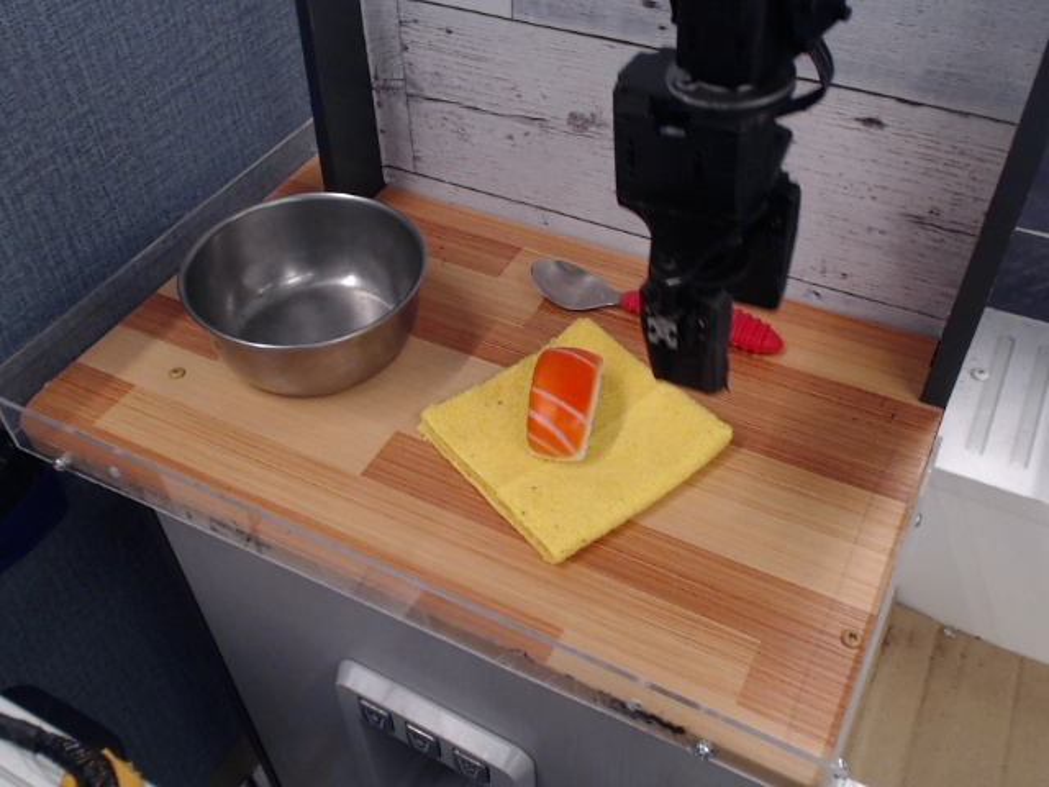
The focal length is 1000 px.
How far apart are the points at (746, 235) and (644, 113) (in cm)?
6.6
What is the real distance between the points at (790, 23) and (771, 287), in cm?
12.5
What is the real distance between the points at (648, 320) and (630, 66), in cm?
8.4
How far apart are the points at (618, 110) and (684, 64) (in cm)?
2.7
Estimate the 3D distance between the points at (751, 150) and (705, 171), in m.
0.016
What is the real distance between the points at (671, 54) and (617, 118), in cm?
2.8
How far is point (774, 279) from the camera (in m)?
0.389
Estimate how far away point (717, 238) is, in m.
0.324
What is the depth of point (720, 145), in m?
0.314
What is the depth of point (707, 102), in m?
0.300
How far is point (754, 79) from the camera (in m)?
0.297
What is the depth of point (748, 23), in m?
0.286
